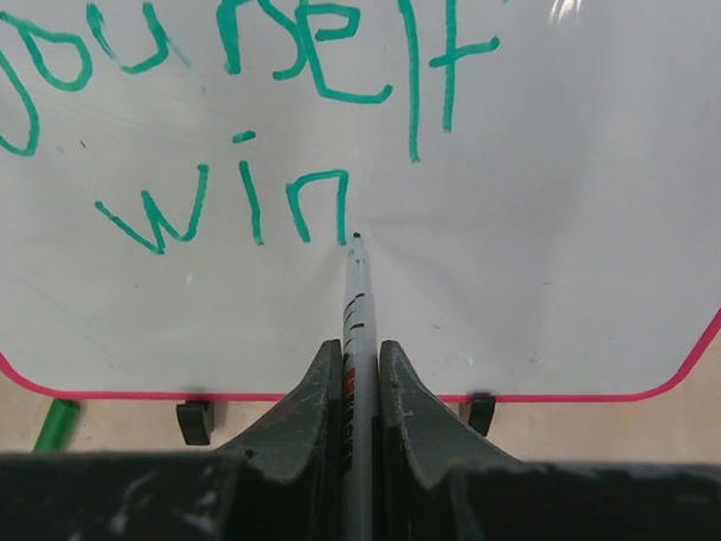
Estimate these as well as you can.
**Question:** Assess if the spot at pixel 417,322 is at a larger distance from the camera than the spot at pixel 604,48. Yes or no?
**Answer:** yes

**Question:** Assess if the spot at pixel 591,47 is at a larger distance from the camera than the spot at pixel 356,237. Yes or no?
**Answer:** no

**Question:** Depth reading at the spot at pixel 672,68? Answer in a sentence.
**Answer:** The camera sees the spot at pixel 672,68 at a depth of 15.8 centimetres.

